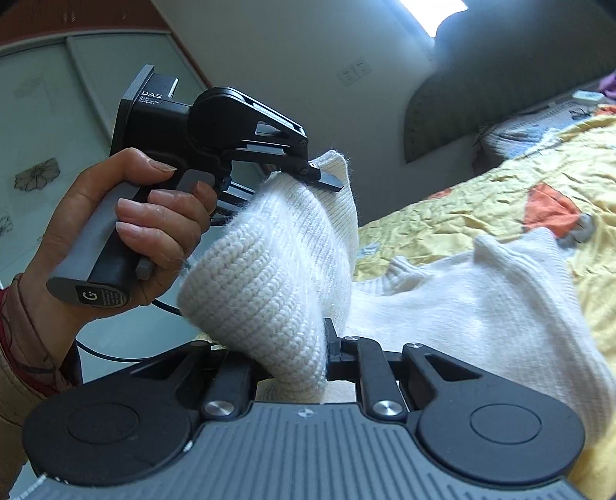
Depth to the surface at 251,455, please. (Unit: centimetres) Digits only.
4.3
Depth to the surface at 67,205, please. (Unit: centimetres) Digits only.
12.5
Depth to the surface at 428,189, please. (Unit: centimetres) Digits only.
131.3
